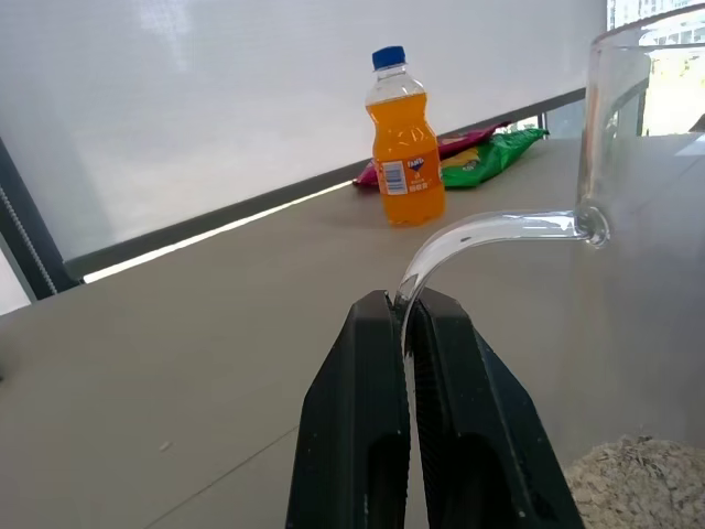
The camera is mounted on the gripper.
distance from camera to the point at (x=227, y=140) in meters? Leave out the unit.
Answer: 0.697
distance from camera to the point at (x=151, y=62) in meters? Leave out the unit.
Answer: 0.614
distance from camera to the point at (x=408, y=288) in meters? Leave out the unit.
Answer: 0.090
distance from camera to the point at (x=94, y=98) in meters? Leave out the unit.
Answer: 0.588
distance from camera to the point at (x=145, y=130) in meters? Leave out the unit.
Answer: 0.631
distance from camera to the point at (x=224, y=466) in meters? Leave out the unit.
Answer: 0.185
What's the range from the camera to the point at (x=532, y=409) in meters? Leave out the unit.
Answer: 0.064
